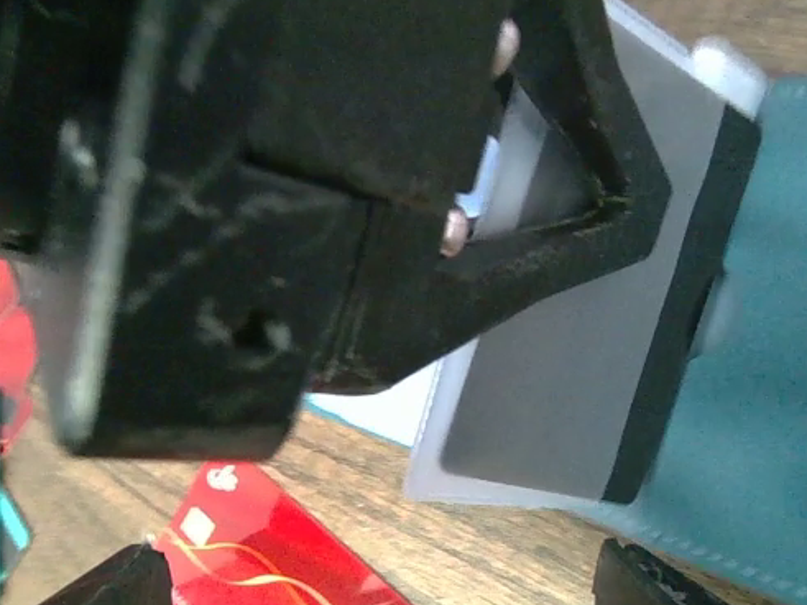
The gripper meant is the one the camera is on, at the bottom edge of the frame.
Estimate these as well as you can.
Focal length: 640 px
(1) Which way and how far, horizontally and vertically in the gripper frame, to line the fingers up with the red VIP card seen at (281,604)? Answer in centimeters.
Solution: 2.8 left; 7.1 down
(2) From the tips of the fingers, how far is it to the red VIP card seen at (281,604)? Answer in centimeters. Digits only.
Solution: 10.0
